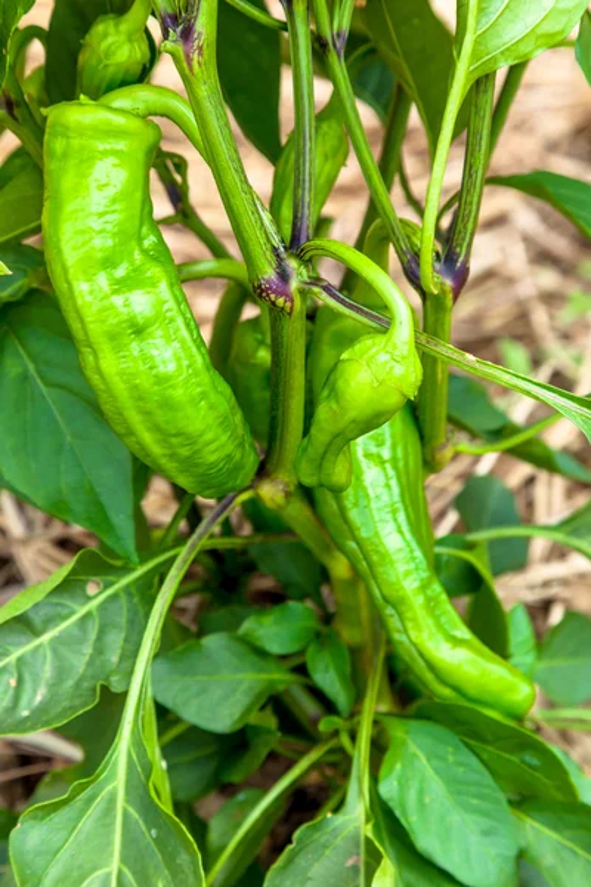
### How wide is the green leaf located at (107, 830), for grasping purposes, in centimeters?
5 centimetres.

### What size is the long curved green pepper located at (404, 552) along its longest edge, in centimeters?
13 centimetres.

### Sanity check: how long is the glossy green pepper located at (135, 303) really, in centimeters?
11 centimetres.

### what is distance of the long curved green pepper located at (404, 552) to the camera
Report lengths in centimeters.
43 centimetres.

### Please report the distance between the lens and the large green leaf located at (506, 751). Report lengths in centimeters.
44 centimetres.

### Tell me the distance between the glossy green pepper located at (135, 303) and the long curved green pepper located at (404, 552). Report lengths in centimeters.
12 centimetres.

### How far is the large green leaf located at (506, 751) away from the green leaf located at (107, 830), in centimeters?
12 centimetres.

